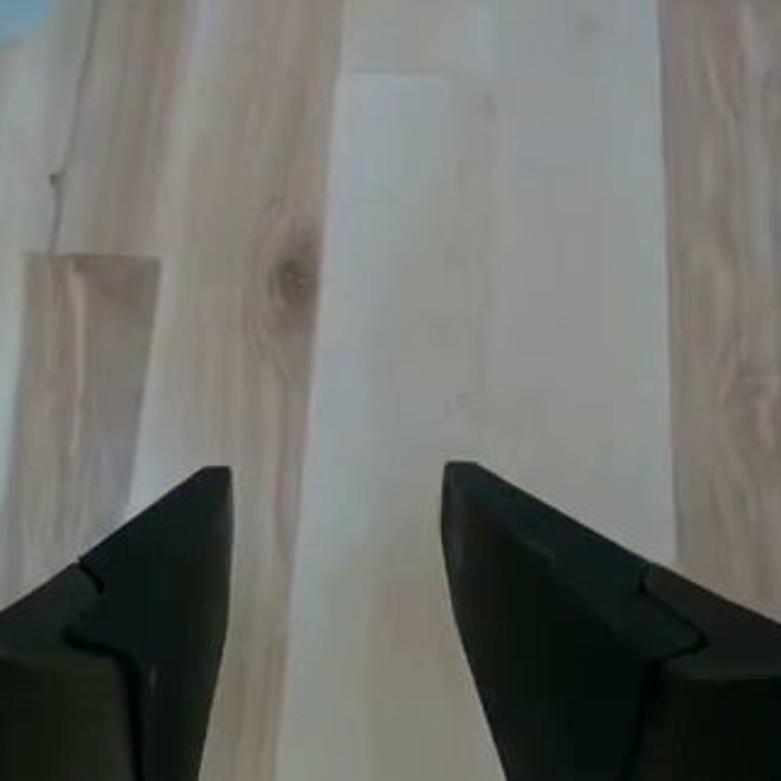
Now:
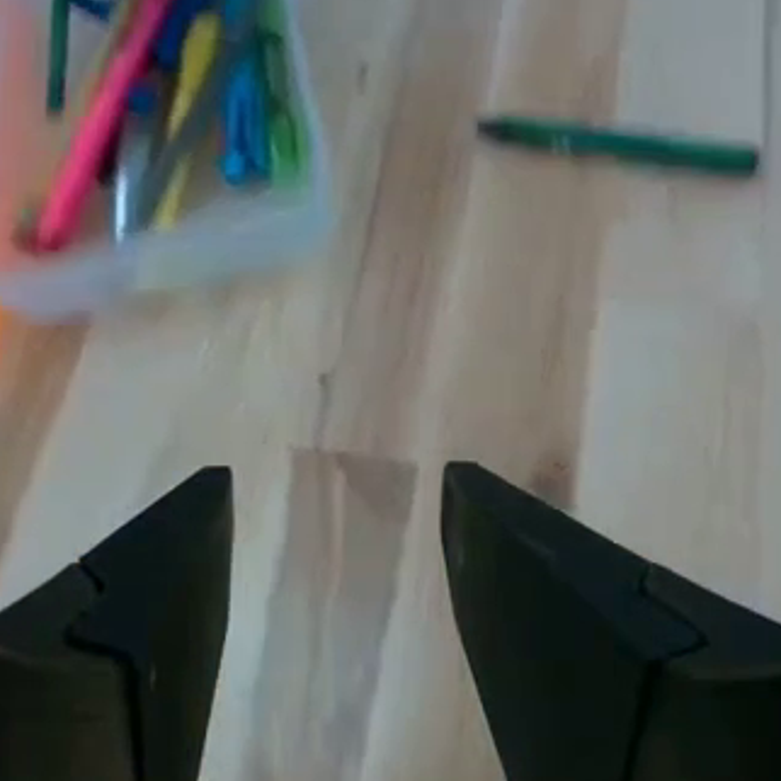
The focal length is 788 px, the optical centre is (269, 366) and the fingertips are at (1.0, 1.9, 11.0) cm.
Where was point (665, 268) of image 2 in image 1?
[405, 34]
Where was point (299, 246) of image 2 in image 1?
[18, 19]
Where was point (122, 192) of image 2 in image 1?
out of view
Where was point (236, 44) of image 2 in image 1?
out of view
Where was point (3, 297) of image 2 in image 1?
out of view
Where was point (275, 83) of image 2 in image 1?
out of view
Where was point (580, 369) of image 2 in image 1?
[323, 149]
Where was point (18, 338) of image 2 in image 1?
out of view
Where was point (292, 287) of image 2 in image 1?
[13, 74]
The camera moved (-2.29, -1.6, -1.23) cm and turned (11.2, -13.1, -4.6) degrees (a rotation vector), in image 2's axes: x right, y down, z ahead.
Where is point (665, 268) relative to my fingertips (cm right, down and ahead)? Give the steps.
Match in image 1: (405, 34)
Lens distortion: small
With the camera's turn undone = (405, 34) rotated by (-11.2, 13.1, 4.6) degrees = (608, 207)
Disparity in y = 207 - 268 = -61 px
Pixels from centre = 207 - 366 = -159 px
Depth = (focal length * move down - pixels from centre * move ahead) / disparity = (788 * (-1.6) - (-159) * (-1.23)) / (-61) = (-1260.8 - 195.57) / (-61) = -1456.37 / (-61) = 23.9 cm
Right of the camera = (x - centre x) * depth / focal length = (665 - 269) * 23.9 / 788 = 12.0 cm
Down from the camera = (y - centre y) * depth / focal length = (268 - 366) * 23.9 / 788 = -3.0 cm
Offset = (right, down, depth) - fingertips = (12.0, -3.0, 23.9) - (1.0, 1.9, 11.0) = (11.0, -4.9, 12.9) cm
Between the fingers? no
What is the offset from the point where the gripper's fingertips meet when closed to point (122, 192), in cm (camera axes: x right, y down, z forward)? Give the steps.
Match in image 1: out of view, so can't triangulate
Depth ≈ 30.4 cm
Right of the camera = (x - centre x) * depth / focal length = (122 - 269) * 30.4 / 788 = -5.7 cm
Down from the camera = (y - centre y) * depth / focal length = (192 - 366) * 30.4 / 788 = -6.7 cm
Offset = (right, down, depth) - fingertips = (-5.7, -6.7, 30.4) - (1.0, 1.9, 11.0) = (-6.7, -8.6, 19.4) cm
Between the fingers? no
